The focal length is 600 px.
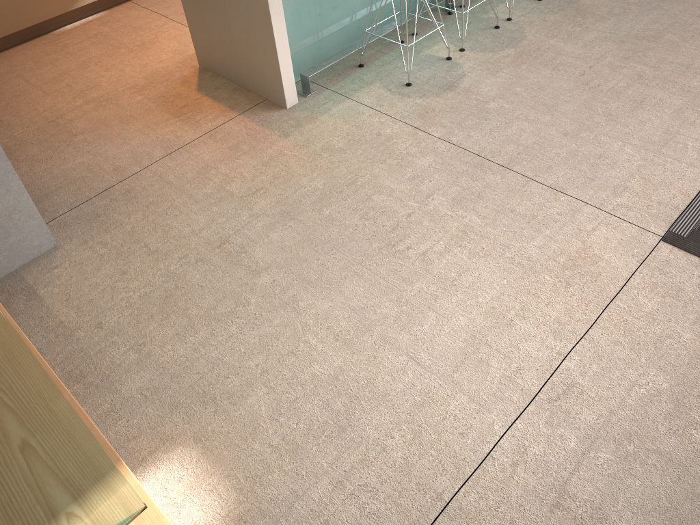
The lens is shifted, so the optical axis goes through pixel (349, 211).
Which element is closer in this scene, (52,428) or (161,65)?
(52,428)

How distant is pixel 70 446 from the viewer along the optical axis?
1.23m

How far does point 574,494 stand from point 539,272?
79 centimetres

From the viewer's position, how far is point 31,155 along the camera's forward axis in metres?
3.03

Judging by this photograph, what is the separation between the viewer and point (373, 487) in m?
1.67

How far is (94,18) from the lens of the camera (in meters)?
4.25

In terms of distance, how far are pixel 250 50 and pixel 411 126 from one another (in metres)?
0.92

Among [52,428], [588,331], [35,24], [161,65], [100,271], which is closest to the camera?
[52,428]

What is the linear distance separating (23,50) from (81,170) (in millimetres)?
1613

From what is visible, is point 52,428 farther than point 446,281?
No

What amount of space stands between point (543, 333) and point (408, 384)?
1.59 feet

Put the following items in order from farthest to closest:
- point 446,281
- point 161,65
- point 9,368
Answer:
1. point 161,65
2. point 446,281
3. point 9,368

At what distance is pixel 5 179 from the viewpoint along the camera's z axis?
224 centimetres

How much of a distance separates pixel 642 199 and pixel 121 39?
10.7ft

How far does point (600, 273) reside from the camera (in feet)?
7.08

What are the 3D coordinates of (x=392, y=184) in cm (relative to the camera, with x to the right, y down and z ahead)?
(19, -12, 263)

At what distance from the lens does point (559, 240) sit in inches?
90.4

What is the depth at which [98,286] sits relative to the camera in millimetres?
2316

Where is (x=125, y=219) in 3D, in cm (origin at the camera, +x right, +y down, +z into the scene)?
(-97, 3, 260)

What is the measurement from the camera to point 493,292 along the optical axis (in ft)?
7.00

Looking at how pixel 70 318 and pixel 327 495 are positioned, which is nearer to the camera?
pixel 327 495

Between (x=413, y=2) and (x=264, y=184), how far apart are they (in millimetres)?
1795

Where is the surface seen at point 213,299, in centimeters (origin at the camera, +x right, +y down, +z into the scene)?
(-50, 32, 222)
